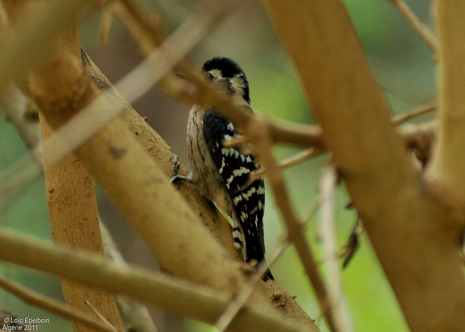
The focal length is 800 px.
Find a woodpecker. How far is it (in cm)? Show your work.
Position in the image: (227, 161)
Edge pixels: (208, 61), (266, 280)
Size in pixels = √((266 − 208)² + (280 − 61)²) = 227 px
Actual size ≈ 13.0 cm
Depth = focal length × actual size / size in pixels = 800 × 13.0 / 227 = 45.8 cm
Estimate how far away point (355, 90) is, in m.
0.231
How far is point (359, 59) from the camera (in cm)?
23.1
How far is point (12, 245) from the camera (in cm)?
23.0
